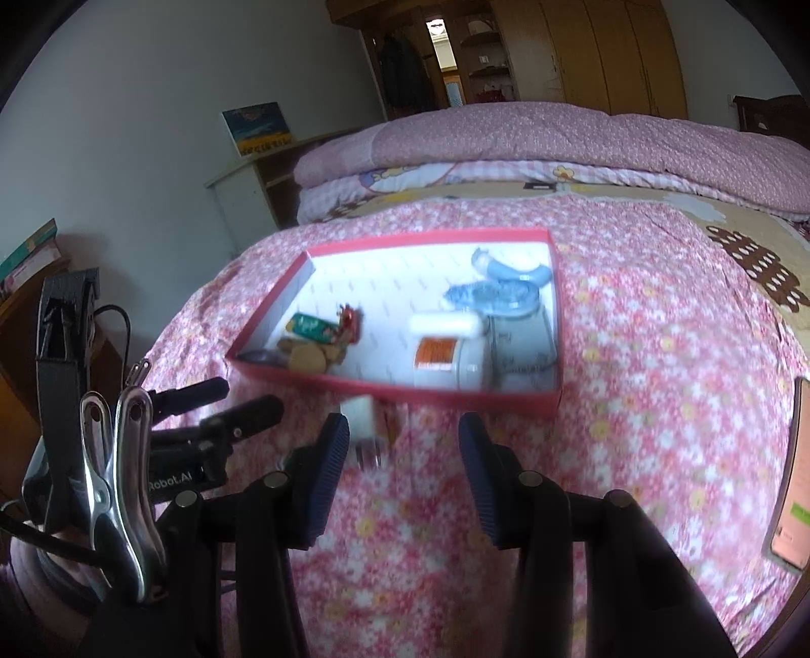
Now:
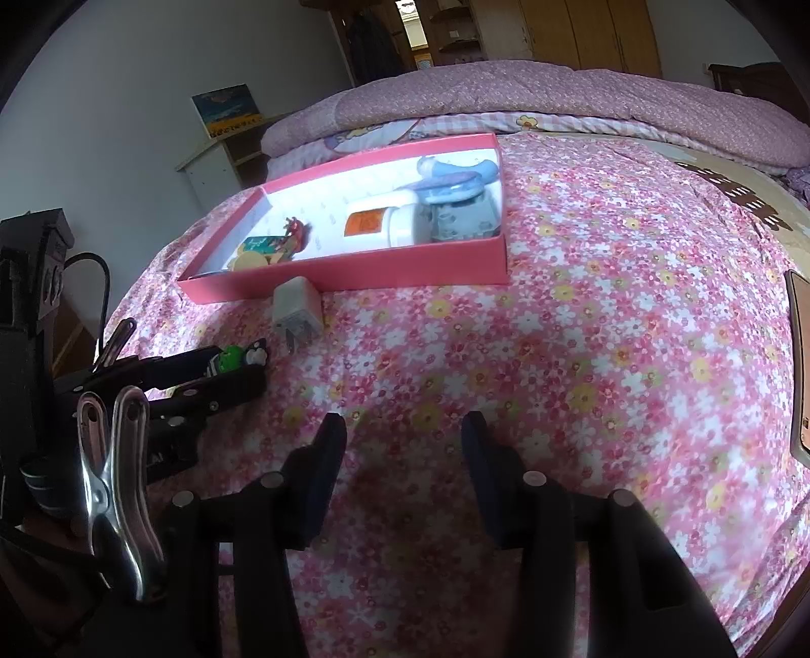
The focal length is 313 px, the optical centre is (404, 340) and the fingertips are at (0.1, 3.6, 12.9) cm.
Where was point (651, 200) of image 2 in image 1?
[688, 311]
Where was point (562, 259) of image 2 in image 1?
[603, 391]
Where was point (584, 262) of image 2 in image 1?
[622, 395]
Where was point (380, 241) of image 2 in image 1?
[450, 376]
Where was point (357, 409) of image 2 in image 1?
[424, 524]
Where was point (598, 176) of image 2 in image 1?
[641, 279]
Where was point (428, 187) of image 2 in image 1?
[486, 295]
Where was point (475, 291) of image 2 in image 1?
[526, 423]
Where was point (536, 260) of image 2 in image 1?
[581, 392]
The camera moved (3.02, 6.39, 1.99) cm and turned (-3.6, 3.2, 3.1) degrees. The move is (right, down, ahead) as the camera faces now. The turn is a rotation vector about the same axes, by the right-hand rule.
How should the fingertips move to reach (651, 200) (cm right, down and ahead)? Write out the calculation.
Same point in image 1: (688, 311)
Lens distortion: too large to triangulate
Depth ~ 17.6 cm
Right of the camera ~ 20.2 cm
Down from the camera ~ -11.4 cm
From the fingertips = (right, down, depth) - fingertips = (20.2, -11.4, 17.6) - (0.1, 3.6, 12.9) = (20.1, -15.0, 4.7) cm
Between the fingers? no
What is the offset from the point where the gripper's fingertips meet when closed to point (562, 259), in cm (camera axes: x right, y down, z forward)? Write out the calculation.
Same point in image 1: (603, 391)
Lens distortion: too large to triangulate
Depth ~ 16.5 cm
Right of the camera ~ 9.4 cm
Down from the camera ~ -4.8 cm
From the fingertips = (right, down, depth) - fingertips = (9.4, -4.8, 16.5) - (0.1, 3.6, 12.9) = (9.3, -8.4, 3.6) cm
Between the fingers? no
